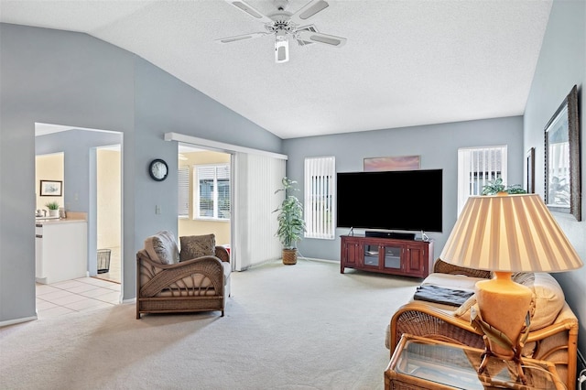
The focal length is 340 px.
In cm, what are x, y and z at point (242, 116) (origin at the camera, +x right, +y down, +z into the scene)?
(-91, -140, 608)

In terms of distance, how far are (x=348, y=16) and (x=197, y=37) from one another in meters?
1.72

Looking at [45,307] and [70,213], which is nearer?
[45,307]

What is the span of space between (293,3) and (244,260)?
4201mm

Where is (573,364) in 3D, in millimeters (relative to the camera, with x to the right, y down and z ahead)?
(1334, 807, 1617)

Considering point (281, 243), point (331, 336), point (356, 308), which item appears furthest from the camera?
point (281, 243)

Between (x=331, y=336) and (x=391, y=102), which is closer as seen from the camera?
(x=331, y=336)

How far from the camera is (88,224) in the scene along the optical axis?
5.53 metres

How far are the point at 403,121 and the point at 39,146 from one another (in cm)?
656

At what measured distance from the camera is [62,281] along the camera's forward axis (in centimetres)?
525

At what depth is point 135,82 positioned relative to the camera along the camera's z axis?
4.41 meters

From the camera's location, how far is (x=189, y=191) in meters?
8.16

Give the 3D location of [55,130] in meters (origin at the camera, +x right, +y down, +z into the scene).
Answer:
(-4.10, -1.11, 5.87)

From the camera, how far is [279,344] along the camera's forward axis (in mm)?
3033

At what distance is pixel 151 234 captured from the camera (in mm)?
4566

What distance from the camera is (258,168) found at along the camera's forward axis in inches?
253

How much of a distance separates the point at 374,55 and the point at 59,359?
13.8ft

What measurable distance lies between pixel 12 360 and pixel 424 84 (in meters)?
5.09

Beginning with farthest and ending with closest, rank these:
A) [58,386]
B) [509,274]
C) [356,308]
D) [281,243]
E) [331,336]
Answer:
[281,243]
[356,308]
[331,336]
[58,386]
[509,274]

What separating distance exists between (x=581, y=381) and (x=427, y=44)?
314 cm

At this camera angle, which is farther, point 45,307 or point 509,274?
point 45,307

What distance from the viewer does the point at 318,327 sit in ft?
11.2

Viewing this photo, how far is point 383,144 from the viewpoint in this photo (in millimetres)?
6047
